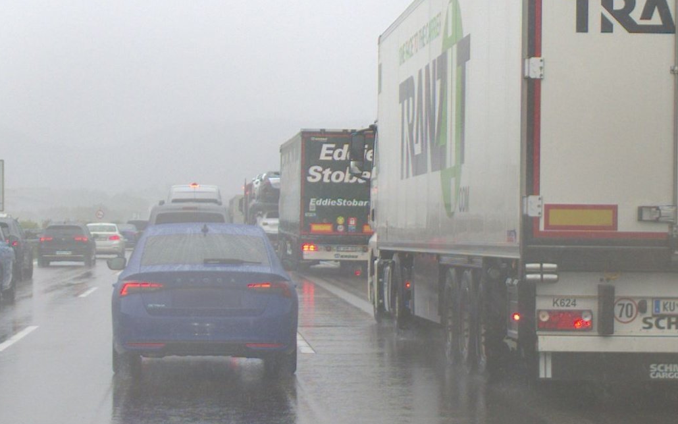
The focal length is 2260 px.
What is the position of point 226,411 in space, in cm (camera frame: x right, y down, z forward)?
(-101, 178, 2023)

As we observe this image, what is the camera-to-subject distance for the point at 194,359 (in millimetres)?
20214

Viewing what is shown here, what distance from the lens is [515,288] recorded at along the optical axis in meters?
17.2

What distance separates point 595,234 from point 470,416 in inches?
65.0

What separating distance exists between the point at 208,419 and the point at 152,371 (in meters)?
0.66

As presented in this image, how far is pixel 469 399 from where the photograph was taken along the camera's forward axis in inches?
672

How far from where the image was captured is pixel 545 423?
17046mm

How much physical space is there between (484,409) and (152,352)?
13.8ft

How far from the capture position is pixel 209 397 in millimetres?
20265

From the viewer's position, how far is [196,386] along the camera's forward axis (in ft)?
66.5

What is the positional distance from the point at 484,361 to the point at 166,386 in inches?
163

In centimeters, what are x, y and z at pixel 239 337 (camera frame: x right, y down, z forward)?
(-89, 112, 2019)

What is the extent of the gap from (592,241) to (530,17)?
5.69 feet

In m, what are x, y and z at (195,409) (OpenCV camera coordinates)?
(-1.28, 1.76, 20.19)

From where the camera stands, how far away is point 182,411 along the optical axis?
66.2 ft

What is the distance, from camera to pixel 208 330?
20.2 m

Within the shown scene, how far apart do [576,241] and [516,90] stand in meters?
1.22

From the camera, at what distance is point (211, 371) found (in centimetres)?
2022
